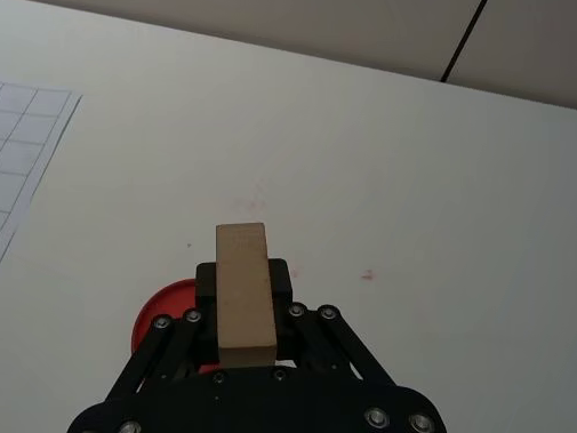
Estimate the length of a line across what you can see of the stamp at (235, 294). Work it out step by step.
Physical size ≈ 1.8 cm
Endpoints: (216, 296), (271, 293)
Size in the image = sqrt((271 - 216)^2 + (296 - 293)^2) = 55 px
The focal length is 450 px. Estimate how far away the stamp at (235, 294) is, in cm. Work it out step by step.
Depth = focal length * physical size / size in the image = 450 * 1.8 / 55 = 14.7 cm
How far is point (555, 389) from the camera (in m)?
0.23
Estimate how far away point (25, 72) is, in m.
0.36
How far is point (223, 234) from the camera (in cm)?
16.2
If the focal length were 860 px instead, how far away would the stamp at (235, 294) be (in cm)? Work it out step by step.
Depth = focal length * physical size / size in the image = 860 * 1.8 / 55 = 28.1 cm
